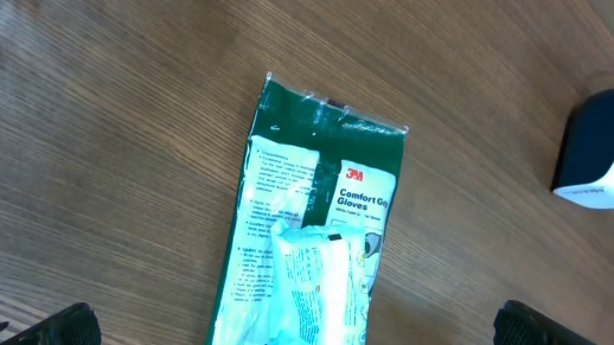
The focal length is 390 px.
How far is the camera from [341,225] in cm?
28.6

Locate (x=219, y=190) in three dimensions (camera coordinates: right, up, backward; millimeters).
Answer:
(-62, -13, -272)

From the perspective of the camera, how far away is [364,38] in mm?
322

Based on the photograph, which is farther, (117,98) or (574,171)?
(574,171)

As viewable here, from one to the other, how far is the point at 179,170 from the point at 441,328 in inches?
11.02

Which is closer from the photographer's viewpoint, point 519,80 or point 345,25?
point 345,25

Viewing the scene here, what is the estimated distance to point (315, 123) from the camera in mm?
291

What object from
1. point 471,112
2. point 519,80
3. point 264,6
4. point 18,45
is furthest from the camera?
point 519,80

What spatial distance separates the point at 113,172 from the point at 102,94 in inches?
1.95

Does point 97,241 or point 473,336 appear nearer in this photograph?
point 97,241

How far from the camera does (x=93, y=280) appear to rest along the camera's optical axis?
9.36 inches

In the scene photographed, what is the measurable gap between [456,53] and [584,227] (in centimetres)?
26.8

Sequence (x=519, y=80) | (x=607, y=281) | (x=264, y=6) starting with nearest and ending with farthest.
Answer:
1. (x=264, y=6)
2. (x=519, y=80)
3. (x=607, y=281)

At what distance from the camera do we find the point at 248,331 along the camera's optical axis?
0.27 metres

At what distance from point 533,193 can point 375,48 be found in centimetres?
24.0

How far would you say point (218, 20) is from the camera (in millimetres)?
272

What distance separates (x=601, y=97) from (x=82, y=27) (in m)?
0.47

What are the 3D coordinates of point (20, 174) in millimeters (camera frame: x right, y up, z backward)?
(-170, -1, -222)

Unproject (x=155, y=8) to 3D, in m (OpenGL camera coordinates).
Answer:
(-0.100, 0.107, -0.254)

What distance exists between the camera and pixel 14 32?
0.727 feet

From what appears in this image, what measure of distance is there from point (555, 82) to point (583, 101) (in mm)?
53

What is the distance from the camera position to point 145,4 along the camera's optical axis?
25.1 cm

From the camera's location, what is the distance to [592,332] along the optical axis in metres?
0.46
